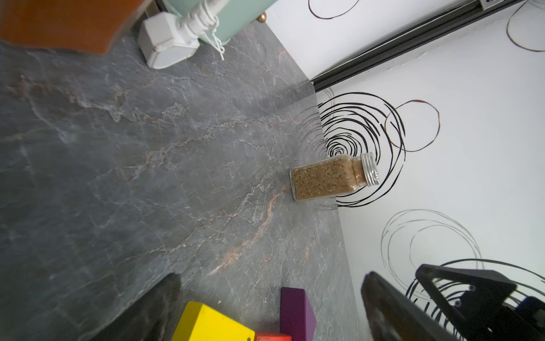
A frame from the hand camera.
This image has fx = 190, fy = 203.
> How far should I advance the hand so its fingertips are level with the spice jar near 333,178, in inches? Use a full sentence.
The remaining forward travel before the fingers are even with the spice jar near 333,178 is 6.4 inches.
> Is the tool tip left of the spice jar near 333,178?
Yes
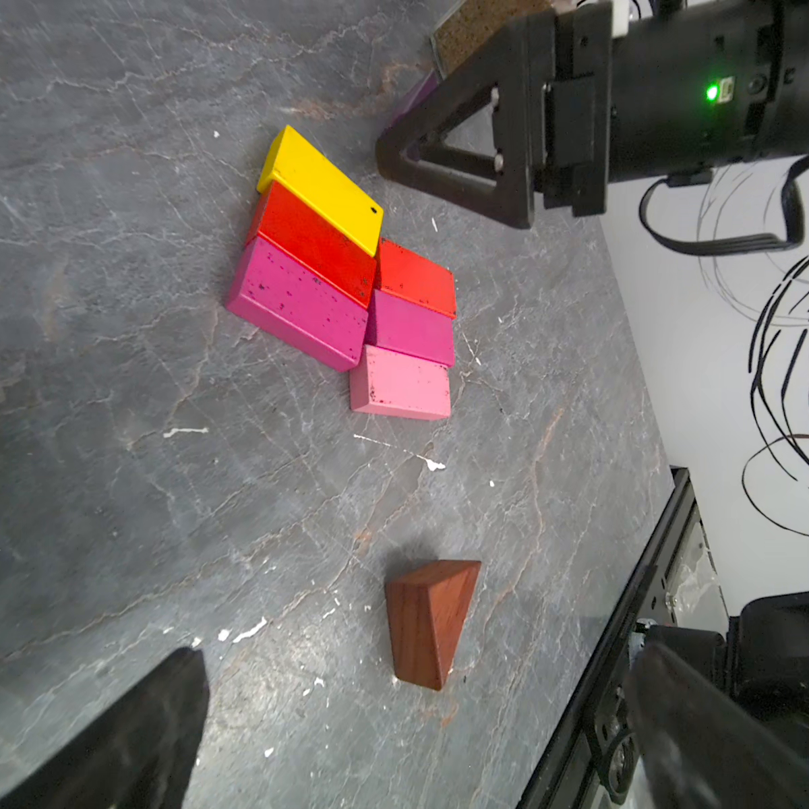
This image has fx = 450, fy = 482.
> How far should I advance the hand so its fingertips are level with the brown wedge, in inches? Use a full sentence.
The remaining forward travel before the fingers are even with the brown wedge is 3.0 inches.
